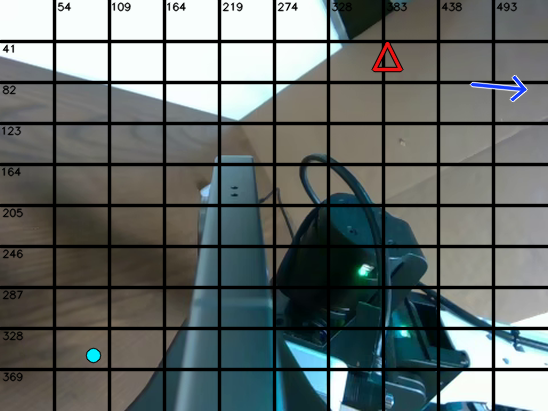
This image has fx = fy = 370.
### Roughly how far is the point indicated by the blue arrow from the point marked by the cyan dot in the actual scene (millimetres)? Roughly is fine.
1029 millimeters

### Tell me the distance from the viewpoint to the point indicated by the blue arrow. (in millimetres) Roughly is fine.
908 millimeters

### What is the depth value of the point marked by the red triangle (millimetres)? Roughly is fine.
1006 millimeters

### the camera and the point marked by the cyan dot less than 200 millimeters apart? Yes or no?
no

